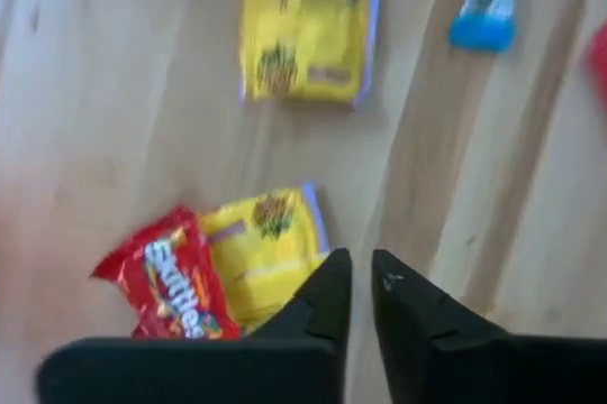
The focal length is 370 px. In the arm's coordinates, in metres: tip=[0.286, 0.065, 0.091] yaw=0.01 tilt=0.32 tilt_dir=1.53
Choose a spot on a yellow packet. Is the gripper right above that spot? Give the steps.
Yellow packet: pixel (307, 37)
Where the gripper would land: (346, 233)
Offset right in the image ≈ -0.021 m
Offset up in the image ≈ 0.103 m
Image right, in the arm's axes = (cos(yaw), sin(yaw)) = (cos(0.01), sin(0.01)) = (1.000, 0.010)
Image up, in the arm's axes = (-sin(yaw), cos(yaw)) = (-0.010, 1.000)
Move = offset right × image right + offset up × image up = -0.021 × (1.000, 0.010) + 0.103 × (-0.010, 1.000) = (-0.022, 0.103) m
Goal = tip + move = (0.286, 0.065) + (-0.022, 0.103) = (0.264, 0.168) m
Length of the move = √((-0.022)² + 0.103²) = 0.105 m
Lined up (within 0.02 m)? 0.105 ≥ 0.02, so no
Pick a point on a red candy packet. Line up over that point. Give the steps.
Red candy packet: pixel (160, 268)
Where the gripper would land: (346, 233)
Offset right in the image ≈ -0.100 m
Offset up in the image ≈ -0.016 m
Image right, in the arm's axes = (cos(yaw), sin(yaw)) = (cos(0.01), sin(0.01)) = (1.000, 0.010)
Image up, in the arm's axes = (-sin(yaw), cos(yaw)) = (-0.010, 1.000)
Move = offset right × image right + offset up × image up = -0.100 × (1.000, 0.010) + (-0.016) × (-0.010, 1.000) = (-0.100, -0.017) m
Goal = tip + move = (0.286, 0.065) + (-0.100, -0.017) = (0.186, 0.048) m
Length of the move = √((-0.100)² + (-0.017)²) = 0.101 m
Lined up before the move (within 0.02 m)? 0.101 ≥ 0.02, so no
